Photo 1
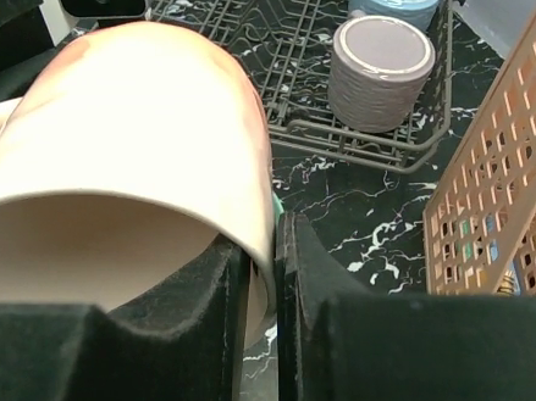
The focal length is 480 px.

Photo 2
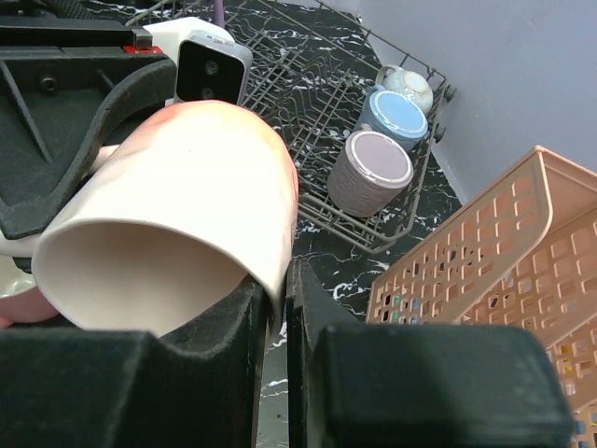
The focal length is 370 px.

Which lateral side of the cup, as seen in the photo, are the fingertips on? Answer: right
